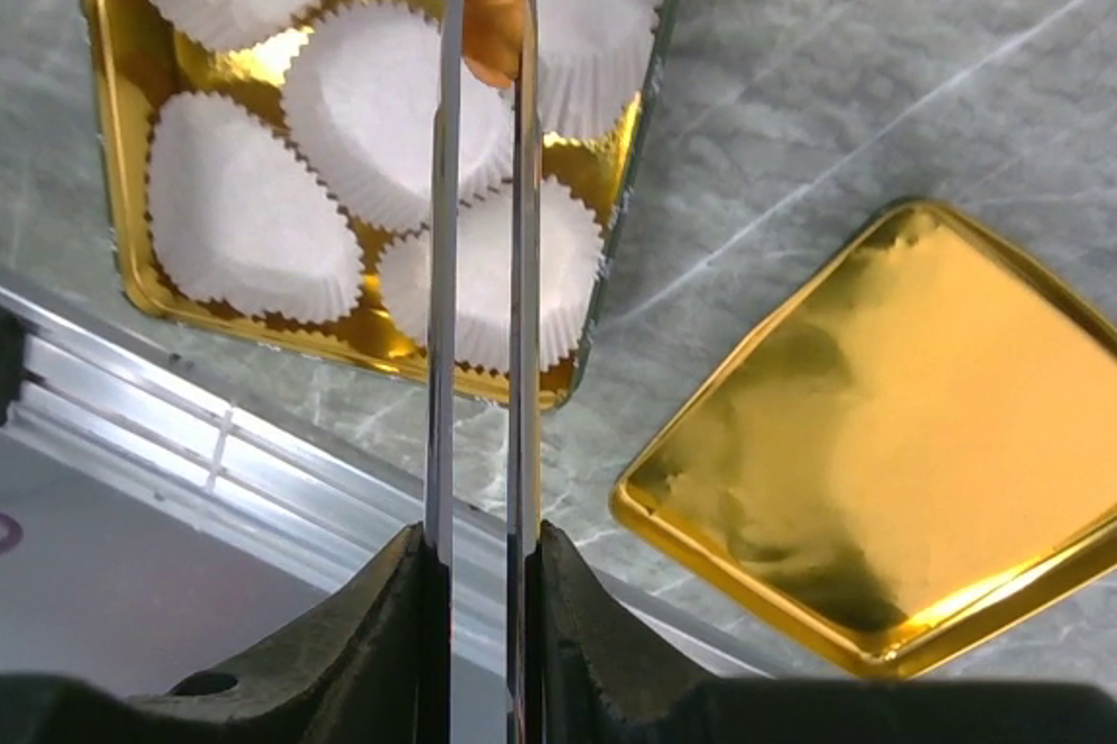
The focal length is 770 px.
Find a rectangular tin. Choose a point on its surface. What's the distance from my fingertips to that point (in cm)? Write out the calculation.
Where the fingertips would meet: pixel (482, 543), depth ≈ 14.9 cm
Rectangular tin: pixel (890, 473), depth ≈ 31.6 cm
Forward = object depth - fingertip depth = 31.6 - 14.9 = 16.7 cm
Right of the fingertips ≈ 16.4 cm
Down from the fingertips ≈ -0.8 cm
Straight-line distance = √(forward² + right² + down²) = √(16.7² + 16.4² + (-0.8)²) = 23.4 cm
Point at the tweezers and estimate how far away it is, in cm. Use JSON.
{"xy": [432, 713], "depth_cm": 12.5}
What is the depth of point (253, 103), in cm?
26.1
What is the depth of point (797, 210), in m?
0.27
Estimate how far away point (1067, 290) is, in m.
0.26
